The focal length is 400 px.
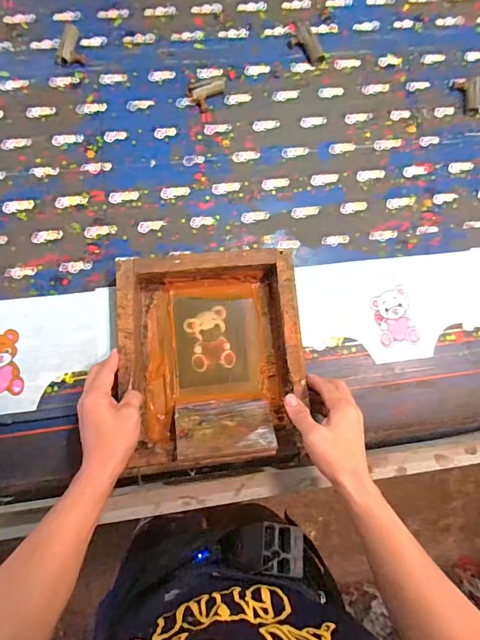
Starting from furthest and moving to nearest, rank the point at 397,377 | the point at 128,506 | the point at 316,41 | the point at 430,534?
the point at 430,534, the point at 316,41, the point at 397,377, the point at 128,506

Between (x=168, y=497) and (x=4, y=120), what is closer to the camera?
(x=168, y=497)

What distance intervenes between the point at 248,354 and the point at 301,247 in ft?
0.589

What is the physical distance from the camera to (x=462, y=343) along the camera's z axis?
57.9 cm

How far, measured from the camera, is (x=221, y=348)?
1.837ft

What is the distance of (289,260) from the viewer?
546 millimetres

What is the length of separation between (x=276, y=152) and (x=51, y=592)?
617 millimetres

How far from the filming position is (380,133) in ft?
2.096

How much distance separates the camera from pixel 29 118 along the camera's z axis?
1.997ft

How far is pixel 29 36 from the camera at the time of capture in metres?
0.636

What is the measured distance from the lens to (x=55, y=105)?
617 millimetres

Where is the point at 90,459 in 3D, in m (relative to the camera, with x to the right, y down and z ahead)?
(-0.162, 0.151, 0.431)

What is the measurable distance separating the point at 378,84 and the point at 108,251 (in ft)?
1.676

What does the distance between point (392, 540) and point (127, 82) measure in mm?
716

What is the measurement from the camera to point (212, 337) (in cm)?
56.1

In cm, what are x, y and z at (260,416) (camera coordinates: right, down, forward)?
(2.6, 12.3, 50.9)

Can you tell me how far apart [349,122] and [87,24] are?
0.445 metres

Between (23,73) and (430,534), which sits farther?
(430,534)

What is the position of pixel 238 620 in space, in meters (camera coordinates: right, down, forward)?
(-0.002, 0.283, 0.375)

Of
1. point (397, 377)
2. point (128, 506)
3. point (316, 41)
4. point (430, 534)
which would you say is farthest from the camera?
point (430, 534)

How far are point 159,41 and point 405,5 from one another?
42.0 centimetres

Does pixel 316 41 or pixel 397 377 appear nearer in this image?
pixel 397 377

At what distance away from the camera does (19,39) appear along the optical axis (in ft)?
2.077
